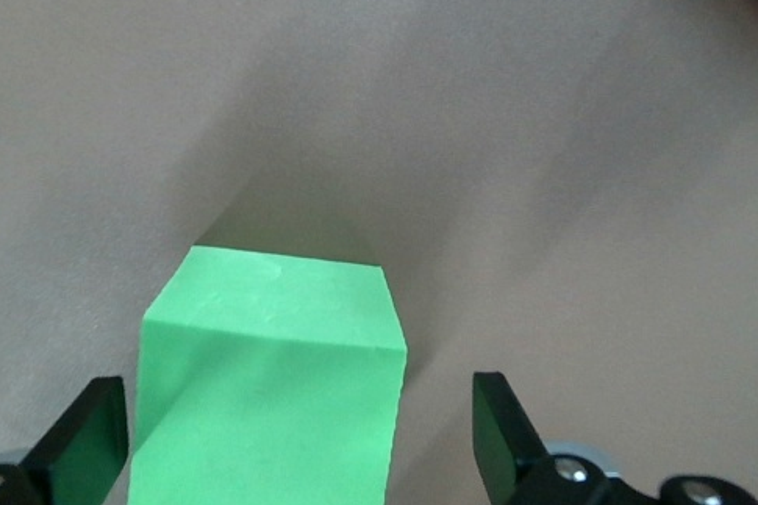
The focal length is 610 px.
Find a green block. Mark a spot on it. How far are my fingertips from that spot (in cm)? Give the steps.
Where the fingertips would meet: at (299, 387), depth: about 16.4 cm
Green block: at (271, 366), depth: about 13.8 cm
Forward = object depth - fingertip depth = 13.8 - 16.4 = -2.6 cm
Right of the fingertips: about -0.5 cm
Down from the fingertips: about -1.4 cm
Total distance = sqrt(forward^2 + right^2 + down^2) = sqrt((-2.6)^2 + (-0.5)^2 + (-1.4)^2) = 3.0 cm
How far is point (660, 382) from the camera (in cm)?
20.8
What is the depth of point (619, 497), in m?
0.102
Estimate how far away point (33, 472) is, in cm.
11.2
